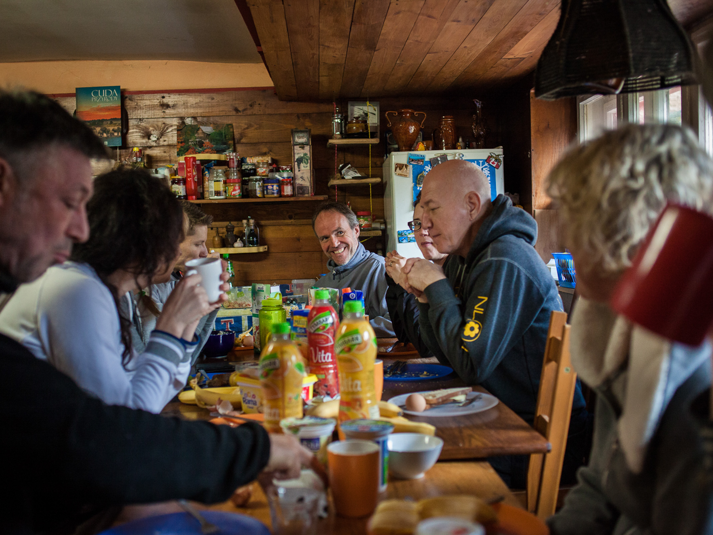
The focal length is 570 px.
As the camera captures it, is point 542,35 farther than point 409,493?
Yes

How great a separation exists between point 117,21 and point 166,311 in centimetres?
329

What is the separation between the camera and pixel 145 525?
844 mm

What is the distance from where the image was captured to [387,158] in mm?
4583

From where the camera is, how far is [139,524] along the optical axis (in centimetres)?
85

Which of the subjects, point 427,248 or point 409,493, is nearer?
point 409,493

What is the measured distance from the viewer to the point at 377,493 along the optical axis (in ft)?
2.92

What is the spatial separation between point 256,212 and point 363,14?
2.28 meters

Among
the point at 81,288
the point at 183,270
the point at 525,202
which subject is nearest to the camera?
the point at 81,288

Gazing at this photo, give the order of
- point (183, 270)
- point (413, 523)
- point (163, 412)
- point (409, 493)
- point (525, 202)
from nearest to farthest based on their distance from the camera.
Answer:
point (413, 523) → point (409, 493) → point (163, 412) → point (183, 270) → point (525, 202)

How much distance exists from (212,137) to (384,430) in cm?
435

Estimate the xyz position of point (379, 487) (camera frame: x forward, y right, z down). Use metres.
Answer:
(0.93, 0.04, 0.36)

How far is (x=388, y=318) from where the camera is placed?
3.12m

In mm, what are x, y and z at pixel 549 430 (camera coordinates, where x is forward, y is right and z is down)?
(1407, 477, 402)

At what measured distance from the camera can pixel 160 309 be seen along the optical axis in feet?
8.77

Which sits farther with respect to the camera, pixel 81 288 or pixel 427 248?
pixel 427 248

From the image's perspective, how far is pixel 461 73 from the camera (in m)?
4.28

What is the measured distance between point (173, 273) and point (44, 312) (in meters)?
2.05

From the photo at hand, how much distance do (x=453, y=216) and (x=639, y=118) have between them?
6.42 ft

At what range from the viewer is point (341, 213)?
3.76 meters

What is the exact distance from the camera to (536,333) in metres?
1.85

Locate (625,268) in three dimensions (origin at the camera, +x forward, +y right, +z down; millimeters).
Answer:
(790, 373, 1)

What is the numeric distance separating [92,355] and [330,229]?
2624 mm
